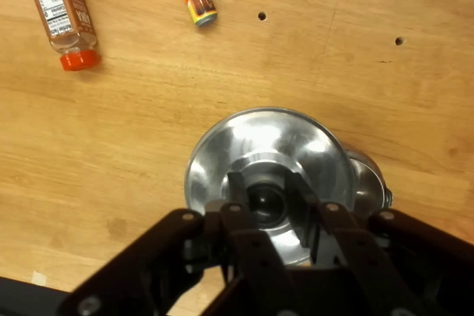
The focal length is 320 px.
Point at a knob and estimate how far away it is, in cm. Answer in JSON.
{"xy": [266, 204], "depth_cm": 16.4}
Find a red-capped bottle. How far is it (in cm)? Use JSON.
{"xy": [71, 33], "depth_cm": 36.7}
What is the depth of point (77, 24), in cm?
36.8
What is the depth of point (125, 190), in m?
0.460
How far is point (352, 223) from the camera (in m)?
0.116
